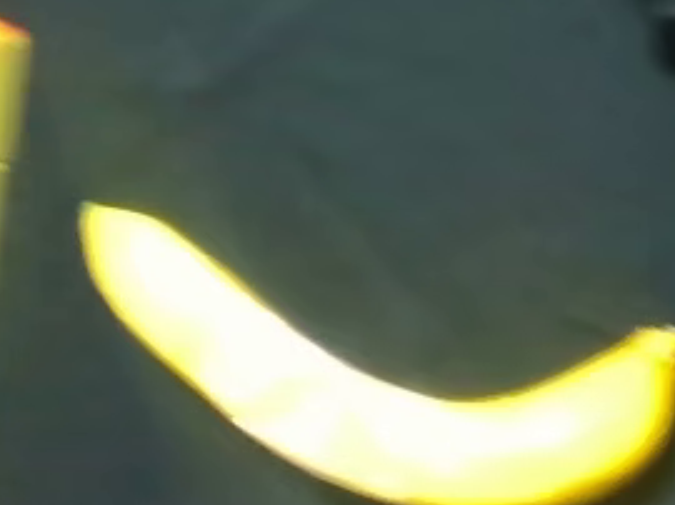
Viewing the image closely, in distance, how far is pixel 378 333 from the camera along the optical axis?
1.506ft

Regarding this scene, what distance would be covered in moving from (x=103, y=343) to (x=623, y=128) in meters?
0.175

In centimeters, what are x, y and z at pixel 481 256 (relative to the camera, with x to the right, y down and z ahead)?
(4.3, 0.1, 45.6)

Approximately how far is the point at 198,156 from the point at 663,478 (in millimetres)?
169

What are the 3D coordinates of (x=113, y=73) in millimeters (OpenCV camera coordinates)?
(-71, -57, 481)

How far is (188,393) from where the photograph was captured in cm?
47.5

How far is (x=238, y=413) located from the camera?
454mm

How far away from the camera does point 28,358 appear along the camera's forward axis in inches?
19.19

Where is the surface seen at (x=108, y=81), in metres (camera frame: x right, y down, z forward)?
(-0.073, -0.054, 0.481)

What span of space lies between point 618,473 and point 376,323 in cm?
8.5

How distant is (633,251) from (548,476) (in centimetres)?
7.3

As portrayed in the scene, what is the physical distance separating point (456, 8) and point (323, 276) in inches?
3.60

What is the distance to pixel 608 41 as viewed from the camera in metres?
0.458

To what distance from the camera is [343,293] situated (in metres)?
0.462

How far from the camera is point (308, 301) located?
0.466 m

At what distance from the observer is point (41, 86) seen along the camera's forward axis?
1.611 feet

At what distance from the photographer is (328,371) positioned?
0.444m

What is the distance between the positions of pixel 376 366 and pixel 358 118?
0.075 metres
